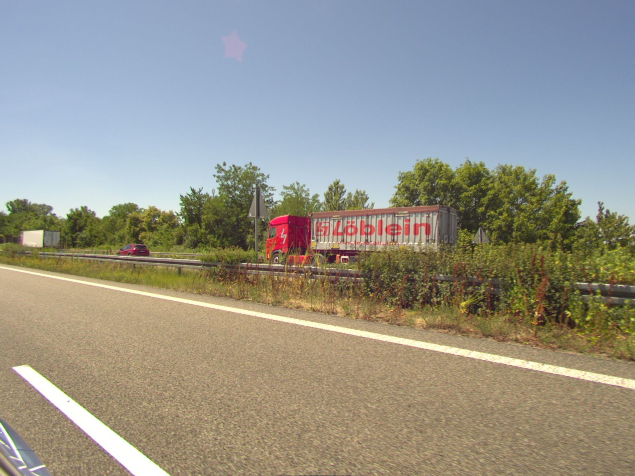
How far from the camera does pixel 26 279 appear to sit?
16.2 metres

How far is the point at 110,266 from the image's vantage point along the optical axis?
18.0 meters

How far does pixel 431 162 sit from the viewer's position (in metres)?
35.0

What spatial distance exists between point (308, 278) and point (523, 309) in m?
4.60

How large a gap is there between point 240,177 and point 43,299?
47.7 meters

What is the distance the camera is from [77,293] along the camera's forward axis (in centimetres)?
1141

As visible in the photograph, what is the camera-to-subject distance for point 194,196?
59368 mm

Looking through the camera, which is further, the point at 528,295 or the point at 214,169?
the point at 214,169

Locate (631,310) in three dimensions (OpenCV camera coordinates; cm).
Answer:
(447, 100, 561)

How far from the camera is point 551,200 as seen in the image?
29780 millimetres

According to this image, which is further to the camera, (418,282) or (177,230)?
(177,230)

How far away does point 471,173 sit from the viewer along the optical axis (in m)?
31.4

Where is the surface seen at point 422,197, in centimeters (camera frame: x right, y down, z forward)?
(872, -328, 3305)

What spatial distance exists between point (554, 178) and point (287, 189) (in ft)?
87.0

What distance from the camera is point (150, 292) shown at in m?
11.5

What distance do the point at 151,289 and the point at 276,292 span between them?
14.1 feet

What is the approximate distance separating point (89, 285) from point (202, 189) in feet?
156

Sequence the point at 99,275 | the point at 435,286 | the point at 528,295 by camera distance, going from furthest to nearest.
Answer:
the point at 99,275, the point at 435,286, the point at 528,295

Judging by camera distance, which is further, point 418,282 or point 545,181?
point 545,181

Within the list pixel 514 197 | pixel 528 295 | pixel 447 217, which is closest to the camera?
pixel 528 295

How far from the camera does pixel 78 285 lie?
13.6m

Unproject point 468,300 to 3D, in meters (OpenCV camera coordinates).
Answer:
(2.84, 1.13, 7.42)

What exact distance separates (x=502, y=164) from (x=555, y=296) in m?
28.8
